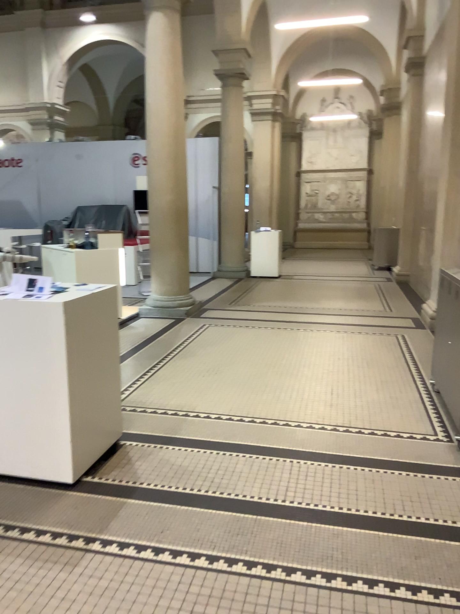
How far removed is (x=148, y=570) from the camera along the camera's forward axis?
205cm

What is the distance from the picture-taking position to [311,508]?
2.47 m

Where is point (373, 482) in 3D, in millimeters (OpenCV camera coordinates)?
(773, 970, 2721)

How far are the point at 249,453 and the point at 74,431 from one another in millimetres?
1034

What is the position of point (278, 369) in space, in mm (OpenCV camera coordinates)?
(438, 619, 4566)

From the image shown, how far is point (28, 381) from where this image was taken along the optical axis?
2664 millimetres

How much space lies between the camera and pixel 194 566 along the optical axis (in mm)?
2074

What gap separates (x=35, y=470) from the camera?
2.76m

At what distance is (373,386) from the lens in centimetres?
415

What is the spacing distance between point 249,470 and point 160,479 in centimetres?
49

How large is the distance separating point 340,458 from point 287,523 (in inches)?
29.2

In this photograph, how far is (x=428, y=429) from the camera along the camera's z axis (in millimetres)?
3348

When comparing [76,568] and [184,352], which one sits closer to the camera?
[76,568]

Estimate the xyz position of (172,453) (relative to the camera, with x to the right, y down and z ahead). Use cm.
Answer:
(-34, 91, 303)

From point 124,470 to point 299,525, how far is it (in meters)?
1.03

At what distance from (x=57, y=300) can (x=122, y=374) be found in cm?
191

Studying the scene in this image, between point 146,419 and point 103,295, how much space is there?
3.62 ft

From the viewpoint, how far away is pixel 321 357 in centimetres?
489

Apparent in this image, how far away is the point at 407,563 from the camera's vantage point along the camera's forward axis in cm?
209
